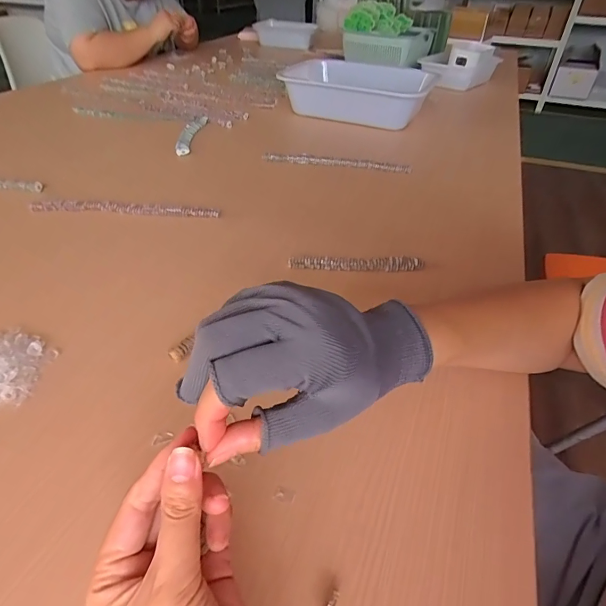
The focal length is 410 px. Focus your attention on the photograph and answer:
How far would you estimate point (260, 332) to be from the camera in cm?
19.8

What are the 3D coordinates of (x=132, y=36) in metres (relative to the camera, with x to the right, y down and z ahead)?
(-0.466, -0.730, 1.128)

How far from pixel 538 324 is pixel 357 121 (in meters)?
0.70

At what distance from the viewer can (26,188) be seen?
59.4 centimetres

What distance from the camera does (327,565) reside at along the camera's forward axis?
0.811ft

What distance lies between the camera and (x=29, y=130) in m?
0.81

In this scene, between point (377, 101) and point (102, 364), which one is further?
point (377, 101)

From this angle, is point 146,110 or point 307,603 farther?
point 146,110

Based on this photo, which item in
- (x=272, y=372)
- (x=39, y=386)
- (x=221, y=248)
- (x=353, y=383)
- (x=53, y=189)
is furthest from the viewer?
(x=53, y=189)

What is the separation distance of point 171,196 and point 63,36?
2.431ft

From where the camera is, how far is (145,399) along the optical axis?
0.34 metres

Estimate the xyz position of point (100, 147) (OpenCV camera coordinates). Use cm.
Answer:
(-39.3, -30.2, 80.1)

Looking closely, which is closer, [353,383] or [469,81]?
[353,383]

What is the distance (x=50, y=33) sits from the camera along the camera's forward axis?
3.905 ft

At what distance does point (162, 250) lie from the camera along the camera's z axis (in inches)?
19.64

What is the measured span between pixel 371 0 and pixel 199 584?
52.67 inches

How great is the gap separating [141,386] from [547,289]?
352mm

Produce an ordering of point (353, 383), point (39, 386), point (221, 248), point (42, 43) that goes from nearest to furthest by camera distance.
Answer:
point (353, 383) → point (39, 386) → point (221, 248) → point (42, 43)

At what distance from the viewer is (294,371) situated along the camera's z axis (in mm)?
192

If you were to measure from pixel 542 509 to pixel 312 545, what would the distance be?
1.178 ft

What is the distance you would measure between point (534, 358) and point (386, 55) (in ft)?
3.70

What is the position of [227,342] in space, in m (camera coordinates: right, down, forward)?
(-0.036, 0.019, 0.195)

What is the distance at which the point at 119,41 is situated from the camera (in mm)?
1132
